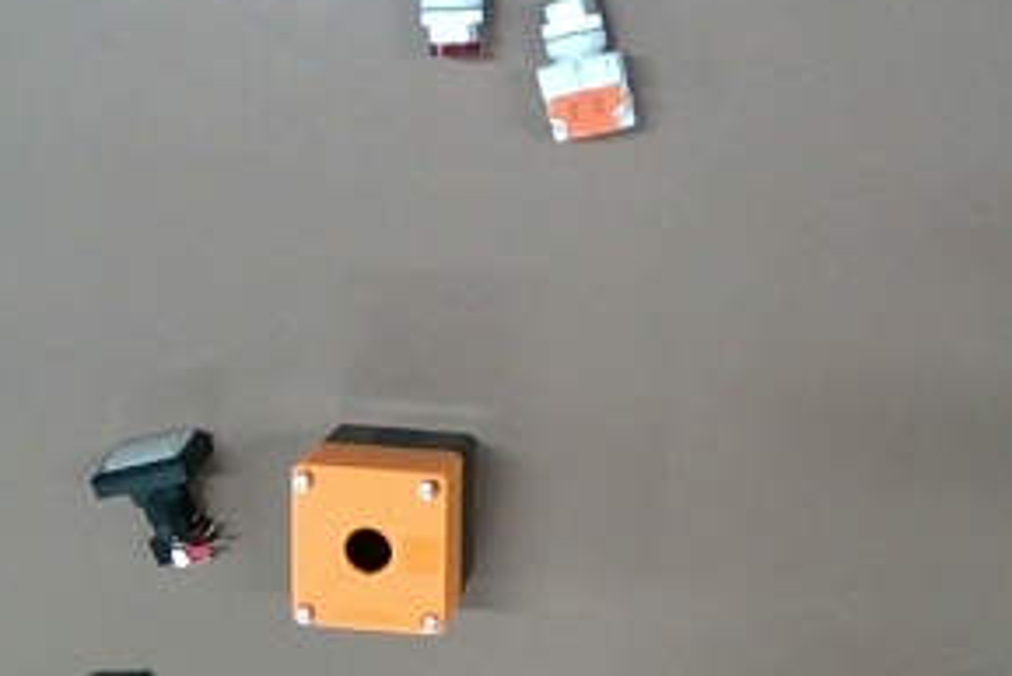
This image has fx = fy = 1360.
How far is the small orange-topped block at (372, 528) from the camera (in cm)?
61.4
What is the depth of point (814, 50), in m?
0.621
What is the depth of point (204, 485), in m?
0.682
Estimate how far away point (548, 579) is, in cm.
67.2
